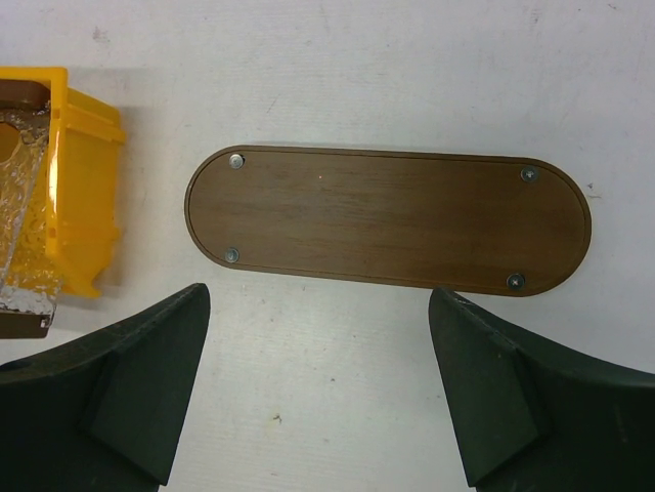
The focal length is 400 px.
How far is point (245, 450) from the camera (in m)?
0.352
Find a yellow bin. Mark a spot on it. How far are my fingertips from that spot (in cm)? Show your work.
Where the fingertips would meet: at (317, 295), depth ≈ 14.9 cm
Yellow bin: at (76, 181), depth ≈ 31.4 cm
Forward = object depth − fingertip depth = 31.4 − 14.9 = 16.5 cm
Right of the fingertips ≈ -19.3 cm
Down from the fingertips ≈ -6.8 cm
Straight-line distance = √(forward² + right² + down²) = √(16.5² + (-19.3)² + (-6.8)²) = 26.3 cm
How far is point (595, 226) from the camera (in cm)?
29.9
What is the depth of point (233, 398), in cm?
35.3
